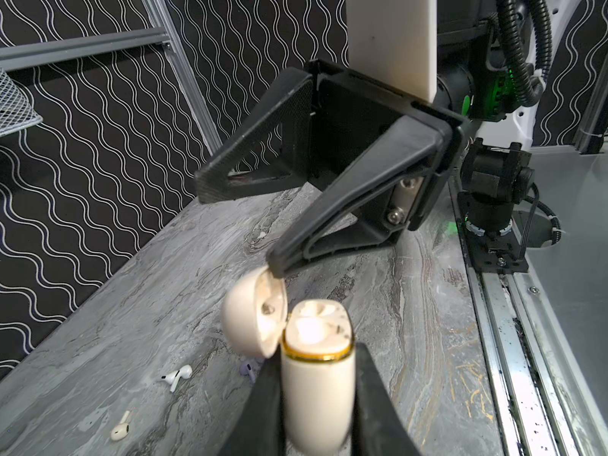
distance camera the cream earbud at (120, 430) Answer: It's 34.4 centimetres away.
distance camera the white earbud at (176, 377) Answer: It's 37.7 centimetres away.
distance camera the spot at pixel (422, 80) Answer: It's 11.1 centimetres away.
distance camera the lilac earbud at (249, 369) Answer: It's 35.8 centimetres away.
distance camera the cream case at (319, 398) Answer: It's 6.7 centimetres away.
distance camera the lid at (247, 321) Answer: It's 6.9 centimetres away.
